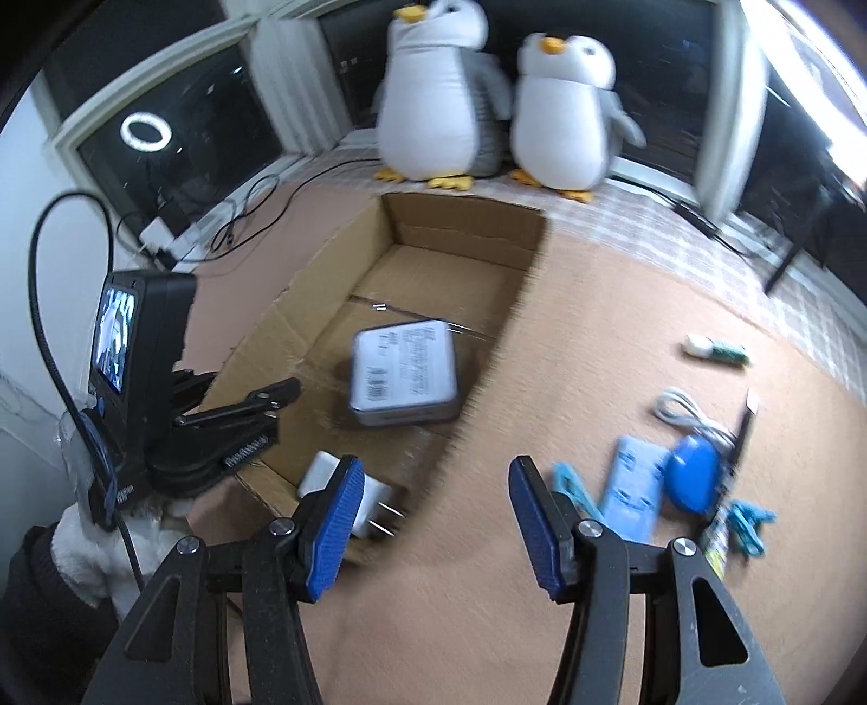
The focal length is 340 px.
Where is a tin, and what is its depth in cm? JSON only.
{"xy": [403, 375], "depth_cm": 21.3}
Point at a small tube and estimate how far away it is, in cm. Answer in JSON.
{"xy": [715, 350], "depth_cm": 19.7}
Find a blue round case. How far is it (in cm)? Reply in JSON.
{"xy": [693, 478], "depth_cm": 15.7}
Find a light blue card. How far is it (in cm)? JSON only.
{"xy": [628, 499], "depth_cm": 17.2}
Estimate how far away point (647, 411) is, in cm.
20.1
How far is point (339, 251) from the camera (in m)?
0.27
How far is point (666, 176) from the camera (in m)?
0.31
